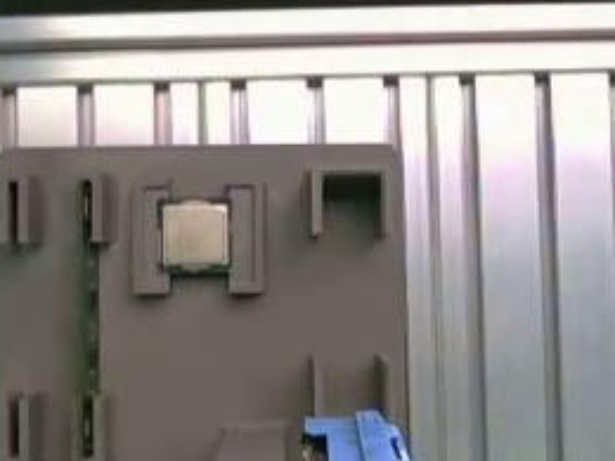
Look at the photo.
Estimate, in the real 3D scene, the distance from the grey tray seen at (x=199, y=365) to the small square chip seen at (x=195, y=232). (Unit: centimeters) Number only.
6.7

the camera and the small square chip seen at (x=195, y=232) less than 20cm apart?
Nope.

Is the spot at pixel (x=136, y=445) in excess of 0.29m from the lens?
Yep.

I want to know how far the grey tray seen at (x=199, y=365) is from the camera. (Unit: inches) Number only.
18.5

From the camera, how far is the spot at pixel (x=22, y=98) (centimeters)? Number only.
48.4

